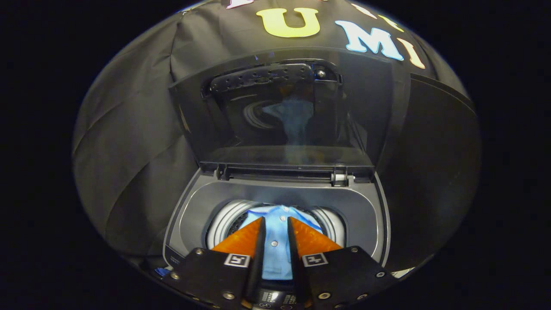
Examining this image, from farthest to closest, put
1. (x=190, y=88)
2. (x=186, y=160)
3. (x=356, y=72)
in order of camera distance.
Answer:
(x=186, y=160), (x=190, y=88), (x=356, y=72)

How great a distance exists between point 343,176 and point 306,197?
0.235 ft

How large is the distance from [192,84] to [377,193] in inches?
14.53

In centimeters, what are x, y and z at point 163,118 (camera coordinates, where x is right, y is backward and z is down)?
(-52.8, -44.7, -22.1)

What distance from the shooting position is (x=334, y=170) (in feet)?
0.720

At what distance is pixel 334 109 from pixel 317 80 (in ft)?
0.170

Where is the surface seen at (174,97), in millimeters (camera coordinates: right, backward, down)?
(-203, -189, -139)

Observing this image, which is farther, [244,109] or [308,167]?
[308,167]

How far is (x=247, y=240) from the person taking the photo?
10.0cm

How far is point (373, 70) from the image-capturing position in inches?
4.76

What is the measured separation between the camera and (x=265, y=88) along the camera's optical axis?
0.557 feet

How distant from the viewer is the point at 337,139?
20.7 cm

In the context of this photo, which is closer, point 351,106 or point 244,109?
point 351,106

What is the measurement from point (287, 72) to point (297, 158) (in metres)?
0.161

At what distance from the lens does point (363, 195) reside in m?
0.181

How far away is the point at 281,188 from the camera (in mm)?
218

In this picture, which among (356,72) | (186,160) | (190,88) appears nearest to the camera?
(356,72)

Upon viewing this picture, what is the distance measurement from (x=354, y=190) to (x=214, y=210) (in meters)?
0.260

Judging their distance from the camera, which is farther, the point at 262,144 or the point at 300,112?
the point at 262,144

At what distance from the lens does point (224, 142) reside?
0.254m

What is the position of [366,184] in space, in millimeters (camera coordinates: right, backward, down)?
(143, -198, 45)

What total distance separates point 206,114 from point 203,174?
14.2 centimetres

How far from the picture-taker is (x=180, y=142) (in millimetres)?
560
